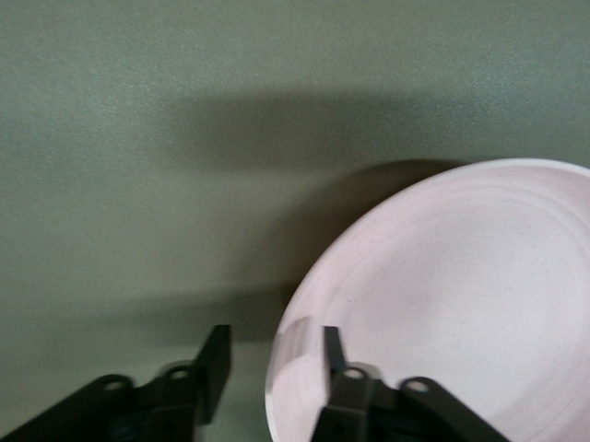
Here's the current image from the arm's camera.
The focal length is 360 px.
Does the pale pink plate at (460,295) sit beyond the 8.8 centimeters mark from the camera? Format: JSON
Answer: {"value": true}
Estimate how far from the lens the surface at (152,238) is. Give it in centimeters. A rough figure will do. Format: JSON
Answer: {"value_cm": 16}
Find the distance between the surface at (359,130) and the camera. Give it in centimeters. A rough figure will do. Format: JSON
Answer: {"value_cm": 15}
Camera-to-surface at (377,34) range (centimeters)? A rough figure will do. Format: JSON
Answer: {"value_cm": 14}
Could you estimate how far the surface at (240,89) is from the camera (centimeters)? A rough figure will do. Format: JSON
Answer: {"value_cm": 14}
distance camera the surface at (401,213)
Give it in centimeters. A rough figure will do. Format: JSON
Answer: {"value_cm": 15}
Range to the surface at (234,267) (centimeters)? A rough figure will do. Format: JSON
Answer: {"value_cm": 16}
